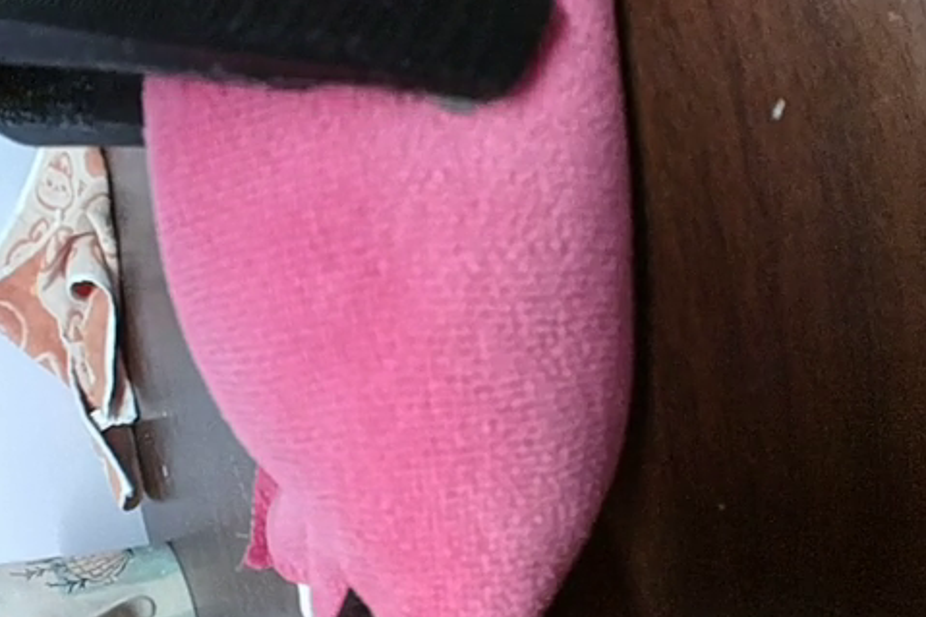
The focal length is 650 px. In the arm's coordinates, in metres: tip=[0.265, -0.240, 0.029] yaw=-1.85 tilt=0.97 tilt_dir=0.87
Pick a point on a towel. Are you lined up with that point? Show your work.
Towel: at (401, 271)
Going straight down, the gripper lands at: (548, 521)
Offset right in the picture ≈ 0.018 m, after correcting for the viewing angle (in raw pixels, the point is left of the landing spot)
Offset up in the picture ≈ 0.050 m
Picture right, in the arm's axes = (cos(yaw), sin(yaw)) = (cos(-1.85), sin(-1.85)) = (-0.276, -0.961)
Picture up, in the arm's axes = (-sin(yaw), cos(yaw)) = (0.961, -0.276)
Move = offset right × picture right + offset up × picture up = 0.018 × (-0.276, -0.961) + 0.050 × (0.961, -0.276) = (0.043, -0.031) m
New position = tip + move = (0.265, -0.240) + (0.043, -0.031) = (0.308, -0.271) m
Length of the move = √(0.043² + (-0.031)²) = 0.053 m
Lined up (within 0.02 m)? 0.053 ≥ 0.02, so no
